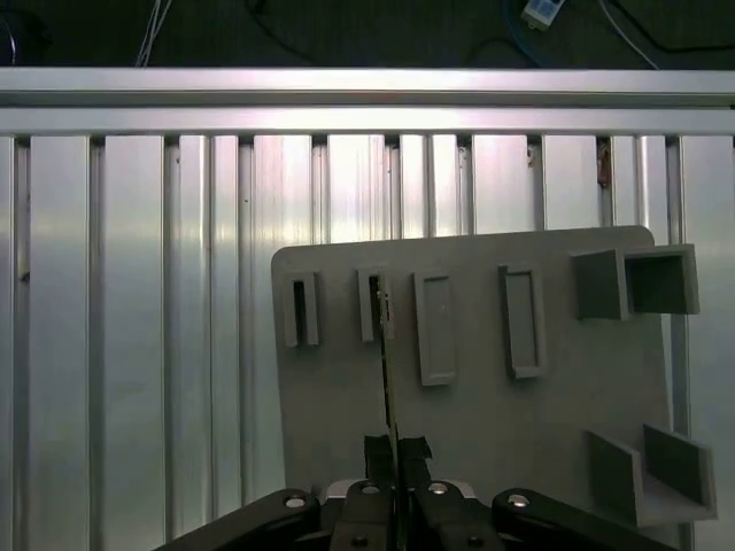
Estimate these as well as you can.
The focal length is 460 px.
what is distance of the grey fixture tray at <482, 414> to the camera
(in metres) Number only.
0.237
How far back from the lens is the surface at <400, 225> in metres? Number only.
0.249
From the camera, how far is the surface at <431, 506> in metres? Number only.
0.104
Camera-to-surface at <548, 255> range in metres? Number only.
0.242
